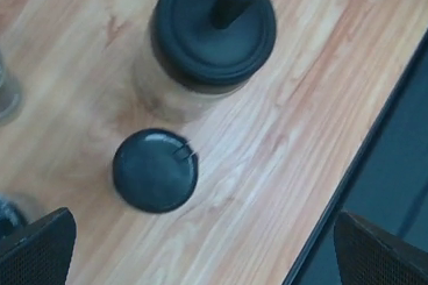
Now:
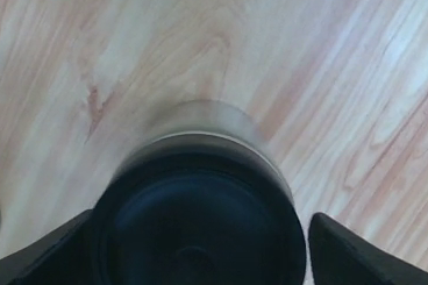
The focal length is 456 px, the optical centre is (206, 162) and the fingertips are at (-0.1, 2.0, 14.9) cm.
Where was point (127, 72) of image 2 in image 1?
[137, 10]
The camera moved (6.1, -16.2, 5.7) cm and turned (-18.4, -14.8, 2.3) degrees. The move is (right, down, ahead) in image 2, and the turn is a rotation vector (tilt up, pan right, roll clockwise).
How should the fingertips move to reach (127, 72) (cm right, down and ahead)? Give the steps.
Same point in image 1: (137, 10)
Lens distortion: small
Without the rotation = (137, 10) rotated by (18.4, 14.8, -2.3) degrees = (244, -177)
Parallax in y = -177 - 72 = -249 px
Pixels from centre = -177 - 162 = -339 px
Depth = (focal length * move down - pixels from centre * move ahead) / parallax = (456 * (-16.2) - (-339) * 5.7) / (-249) = (-7387.2 - (-1932.3)) / (-249) = -5454.9 / (-249) = 21.9 cm
Right of the camera = (x - centre x) * depth / focal length = (127 - 206) * 21.9 / 456 = -3.8 cm
Down from the camera = (y - centre y) * depth / focal length = (72 - 162) * 21.9 / 456 = -4.3 cm
From the fingertips = (right, down, depth) - fingertips = (-3.8, -4.3, 21.9) - (-0.1, 2.0, 14.9) = (-3.7, -6.3, 7.0) cm
Between the fingers? no
